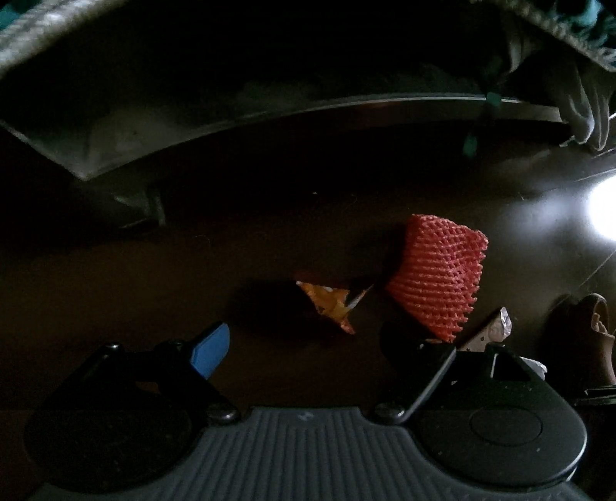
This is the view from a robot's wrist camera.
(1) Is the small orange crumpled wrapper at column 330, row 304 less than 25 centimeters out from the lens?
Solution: Yes
